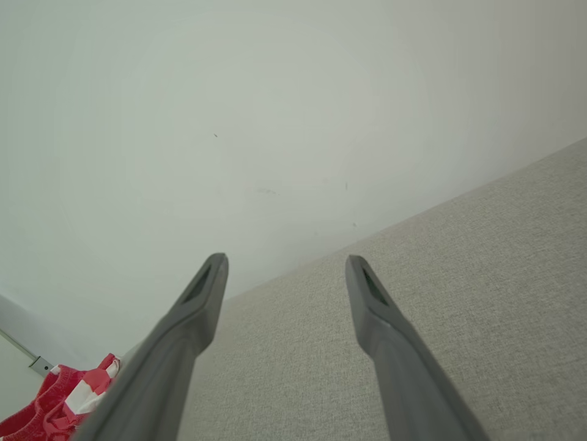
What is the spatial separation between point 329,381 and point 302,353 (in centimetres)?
4.9

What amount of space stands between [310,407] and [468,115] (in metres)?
0.565

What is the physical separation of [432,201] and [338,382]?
1.678ft

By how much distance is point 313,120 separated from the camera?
0.600 m

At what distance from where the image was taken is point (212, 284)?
0.297 feet

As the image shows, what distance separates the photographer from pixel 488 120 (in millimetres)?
556

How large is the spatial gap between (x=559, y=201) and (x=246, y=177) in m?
0.542

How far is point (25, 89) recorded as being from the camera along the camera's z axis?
0.642 meters

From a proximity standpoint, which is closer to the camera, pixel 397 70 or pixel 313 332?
pixel 313 332

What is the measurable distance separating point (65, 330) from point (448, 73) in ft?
4.493

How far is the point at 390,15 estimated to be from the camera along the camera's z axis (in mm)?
502

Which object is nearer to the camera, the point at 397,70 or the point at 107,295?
the point at 397,70

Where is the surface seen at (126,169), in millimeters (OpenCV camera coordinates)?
(-399, -121, 708)

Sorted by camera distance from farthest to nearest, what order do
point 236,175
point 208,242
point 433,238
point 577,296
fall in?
point 208,242
point 236,175
point 433,238
point 577,296

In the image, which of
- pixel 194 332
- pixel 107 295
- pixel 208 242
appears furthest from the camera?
pixel 107 295

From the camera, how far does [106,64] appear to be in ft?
1.964

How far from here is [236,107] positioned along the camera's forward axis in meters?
0.608

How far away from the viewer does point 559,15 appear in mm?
465

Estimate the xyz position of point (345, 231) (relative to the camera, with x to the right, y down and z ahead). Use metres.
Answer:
(0.121, 0.028, 0.708)

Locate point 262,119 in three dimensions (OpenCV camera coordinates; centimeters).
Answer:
(-6.5, -20.5, 61.3)

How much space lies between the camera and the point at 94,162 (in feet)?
2.328

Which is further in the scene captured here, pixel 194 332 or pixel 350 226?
pixel 350 226

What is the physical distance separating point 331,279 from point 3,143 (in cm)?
88.6
